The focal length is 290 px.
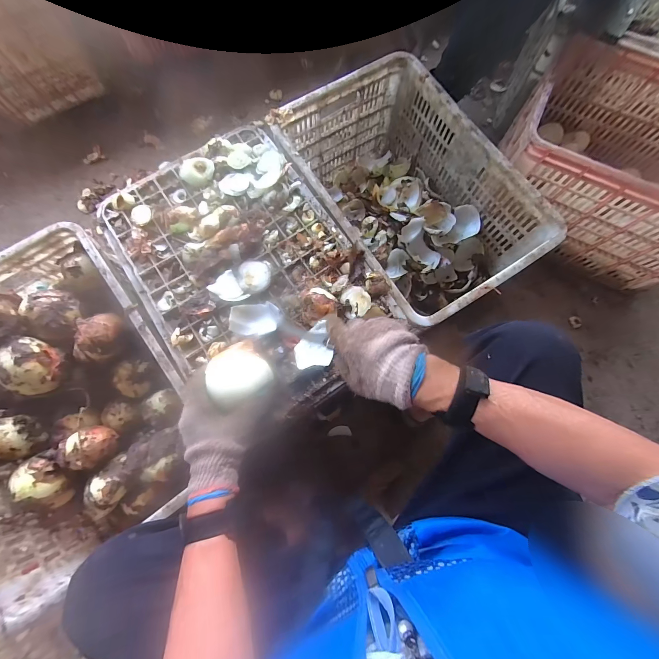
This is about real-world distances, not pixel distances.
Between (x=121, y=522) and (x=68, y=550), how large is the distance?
0.08m

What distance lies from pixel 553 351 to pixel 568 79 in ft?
2.96

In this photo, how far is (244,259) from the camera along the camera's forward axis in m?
0.50

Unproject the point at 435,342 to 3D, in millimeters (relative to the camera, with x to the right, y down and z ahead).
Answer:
(282, 35, 785)

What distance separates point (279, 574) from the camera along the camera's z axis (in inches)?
13.93

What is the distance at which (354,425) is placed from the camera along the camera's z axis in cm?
70.4

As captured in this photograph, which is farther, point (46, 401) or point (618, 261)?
point (618, 261)

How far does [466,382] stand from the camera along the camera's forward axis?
28.4 cm

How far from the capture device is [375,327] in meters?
0.34

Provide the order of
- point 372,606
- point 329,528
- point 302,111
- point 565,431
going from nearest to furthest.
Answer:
point 372,606 → point 565,431 → point 329,528 → point 302,111

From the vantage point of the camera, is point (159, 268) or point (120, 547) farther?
point (159, 268)

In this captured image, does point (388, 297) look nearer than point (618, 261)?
Yes

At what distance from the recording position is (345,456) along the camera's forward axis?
0.69 meters

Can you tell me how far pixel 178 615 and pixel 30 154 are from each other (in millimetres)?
1236

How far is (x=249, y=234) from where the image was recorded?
507 mm

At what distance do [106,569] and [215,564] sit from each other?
0.16 meters

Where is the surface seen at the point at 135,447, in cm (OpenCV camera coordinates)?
(-33.3, 20.3, 50.7)

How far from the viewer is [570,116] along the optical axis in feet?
2.83

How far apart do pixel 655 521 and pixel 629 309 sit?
885 millimetres

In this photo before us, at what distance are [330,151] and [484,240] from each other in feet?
1.50

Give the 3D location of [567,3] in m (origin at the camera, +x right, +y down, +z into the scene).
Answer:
(0.591, -0.809, 0.731)

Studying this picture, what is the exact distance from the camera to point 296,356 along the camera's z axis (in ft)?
1.47

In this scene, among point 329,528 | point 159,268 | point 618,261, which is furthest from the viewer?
point 618,261
